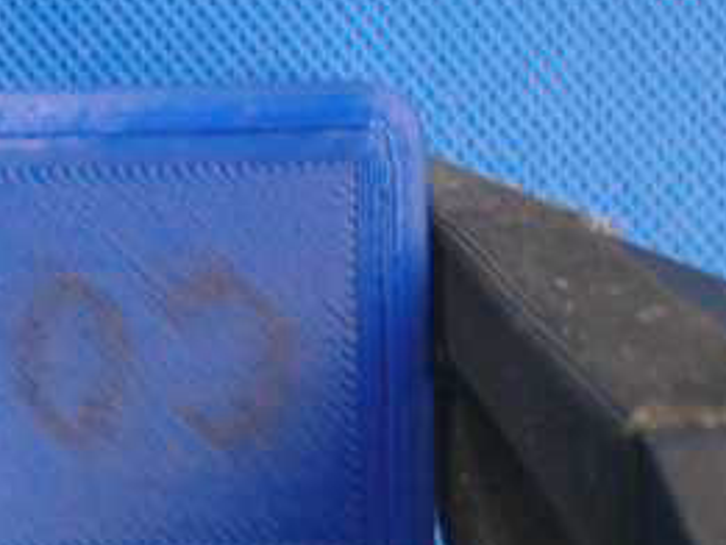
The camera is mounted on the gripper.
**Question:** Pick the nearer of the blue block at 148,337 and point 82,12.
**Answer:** blue block at 148,337

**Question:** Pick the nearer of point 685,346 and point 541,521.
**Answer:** point 685,346

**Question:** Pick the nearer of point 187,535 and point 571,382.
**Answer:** point 571,382

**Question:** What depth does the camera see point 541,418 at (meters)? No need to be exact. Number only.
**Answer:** 0.12

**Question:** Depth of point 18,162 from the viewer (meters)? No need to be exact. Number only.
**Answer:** 0.13

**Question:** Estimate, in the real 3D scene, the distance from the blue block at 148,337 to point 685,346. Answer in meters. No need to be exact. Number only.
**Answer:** 0.04

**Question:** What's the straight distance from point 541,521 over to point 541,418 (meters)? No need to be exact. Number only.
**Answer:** 0.02

